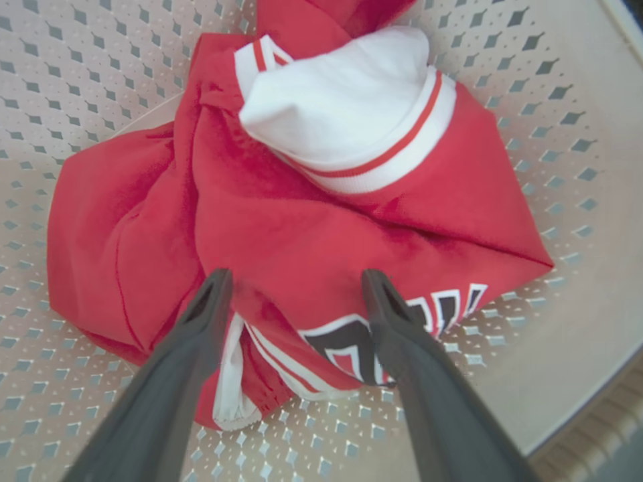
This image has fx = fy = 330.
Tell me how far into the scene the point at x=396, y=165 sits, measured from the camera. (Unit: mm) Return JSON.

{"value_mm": 125}

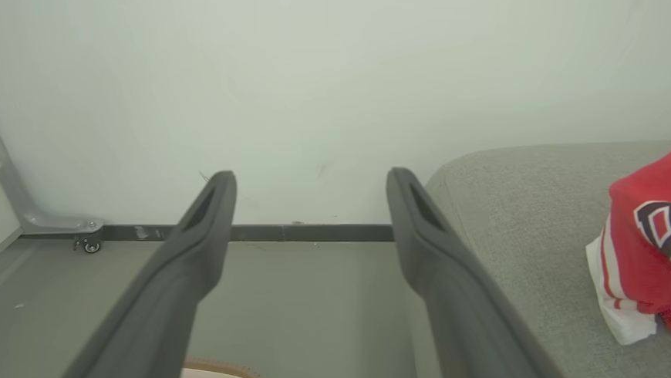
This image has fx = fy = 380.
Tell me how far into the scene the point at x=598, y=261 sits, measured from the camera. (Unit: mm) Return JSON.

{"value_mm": 276}

